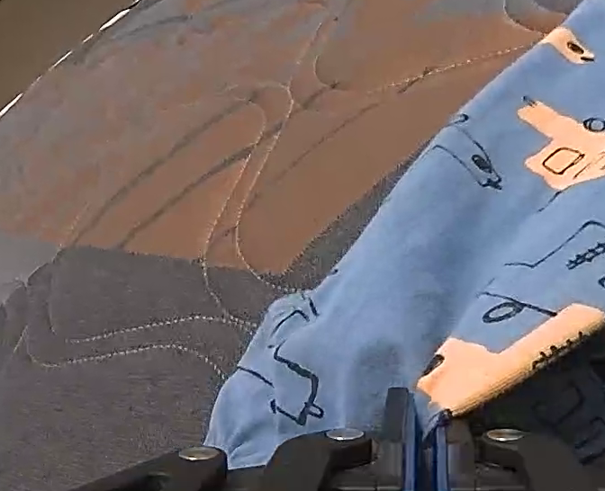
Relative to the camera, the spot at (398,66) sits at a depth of 0.446 m.
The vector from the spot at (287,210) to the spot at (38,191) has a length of 0.378 m.
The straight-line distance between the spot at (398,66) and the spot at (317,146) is 0.086 m.
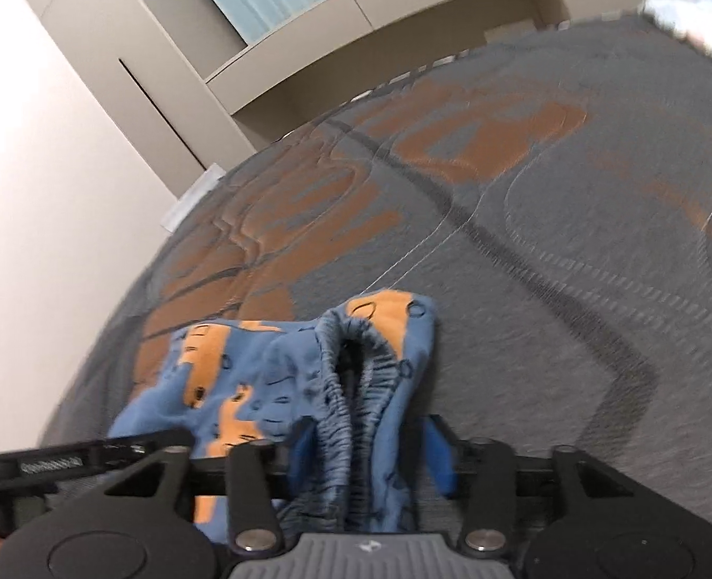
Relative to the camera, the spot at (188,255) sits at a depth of 0.594 m.
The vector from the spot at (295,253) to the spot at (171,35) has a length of 1.585 m.
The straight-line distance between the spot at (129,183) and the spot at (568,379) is 1.966 m.
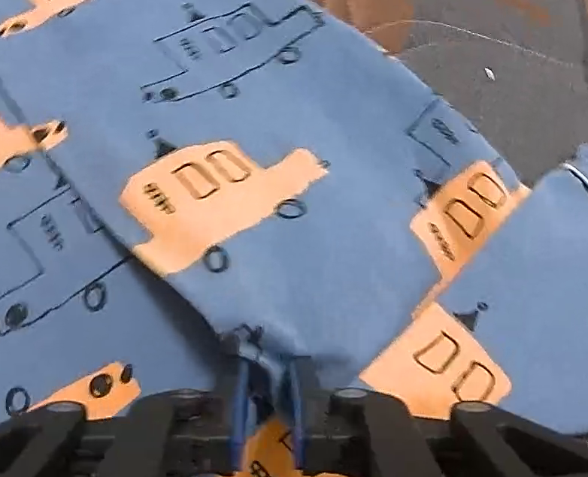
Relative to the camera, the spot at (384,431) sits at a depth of 0.085 m.
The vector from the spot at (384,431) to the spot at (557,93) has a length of 0.364 m.
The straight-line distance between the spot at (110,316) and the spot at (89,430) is 0.077 m.
